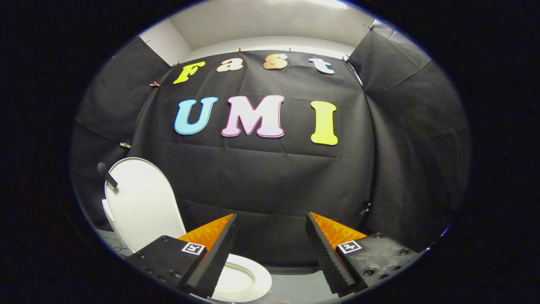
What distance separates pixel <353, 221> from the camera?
24.9 inches from the camera.
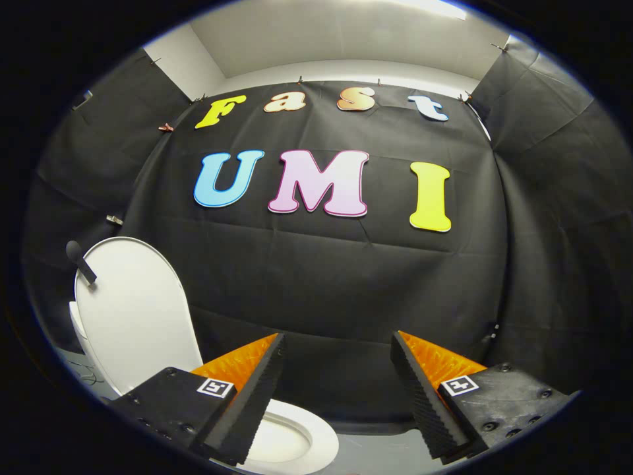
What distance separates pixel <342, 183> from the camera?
29.9 inches from the camera.
